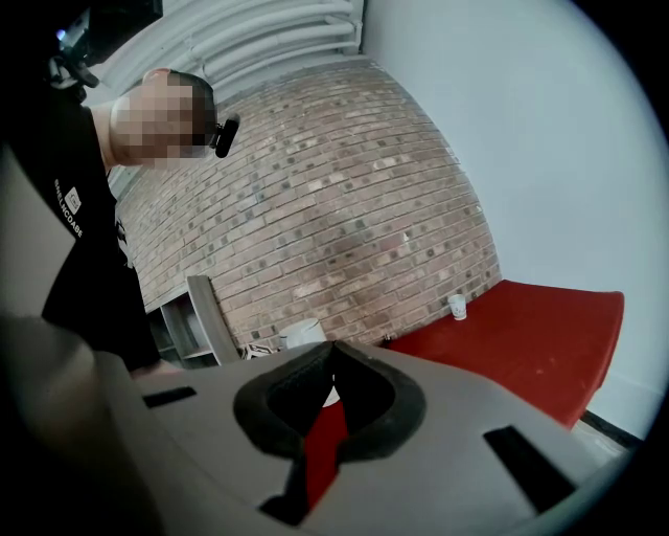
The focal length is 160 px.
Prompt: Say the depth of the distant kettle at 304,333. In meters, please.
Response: approximately 0.413 meters

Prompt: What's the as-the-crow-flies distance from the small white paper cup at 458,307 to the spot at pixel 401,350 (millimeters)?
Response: approximately 283 millimeters

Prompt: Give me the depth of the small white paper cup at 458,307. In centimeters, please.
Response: approximately 52.2 centimeters

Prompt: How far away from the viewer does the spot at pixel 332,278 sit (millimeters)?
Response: approximately 651 millimeters

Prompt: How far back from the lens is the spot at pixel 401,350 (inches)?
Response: approximately 21.2 inches

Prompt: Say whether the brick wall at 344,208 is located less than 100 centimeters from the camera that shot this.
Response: yes

